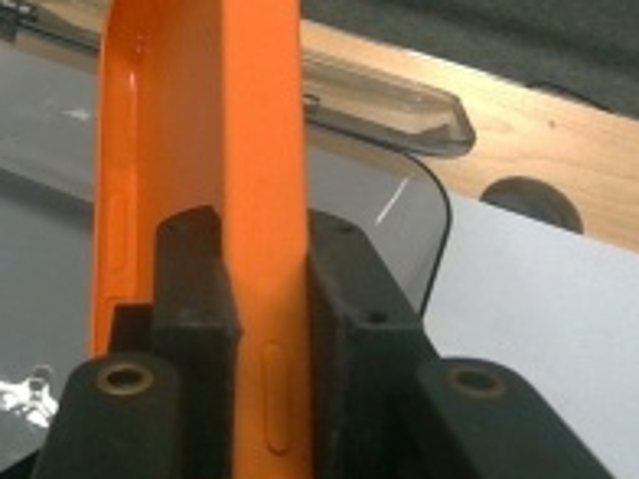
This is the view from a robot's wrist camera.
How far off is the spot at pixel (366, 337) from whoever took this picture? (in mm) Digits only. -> 75
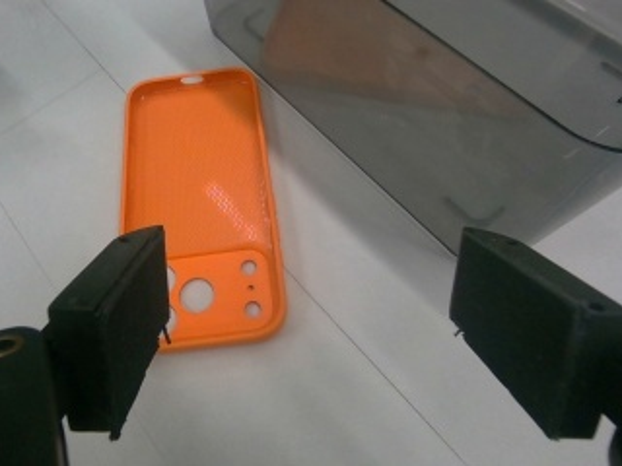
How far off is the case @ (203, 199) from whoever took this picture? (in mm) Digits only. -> 213
